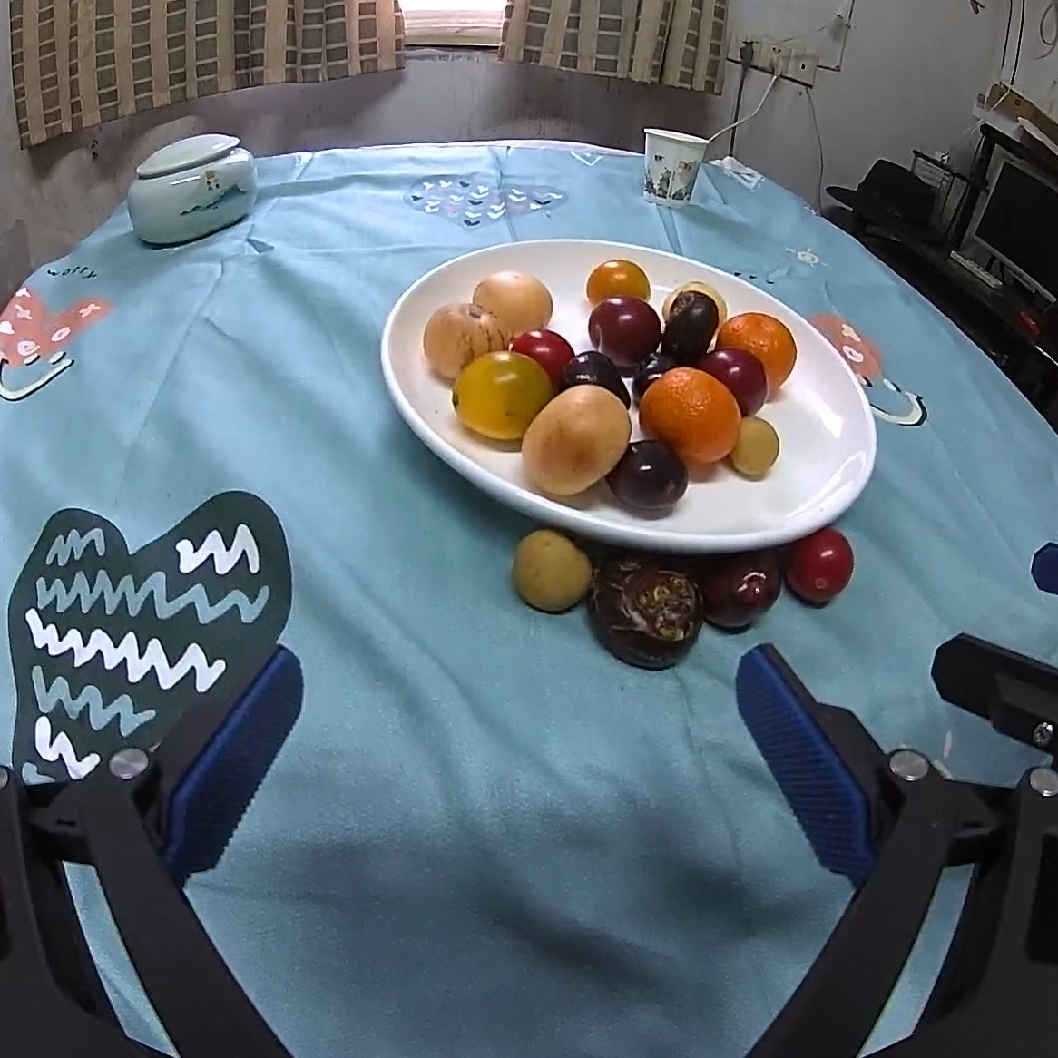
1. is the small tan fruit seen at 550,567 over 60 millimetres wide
nope
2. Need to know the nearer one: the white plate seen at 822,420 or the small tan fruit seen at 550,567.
the small tan fruit
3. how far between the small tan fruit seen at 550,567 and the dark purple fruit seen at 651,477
56 millimetres
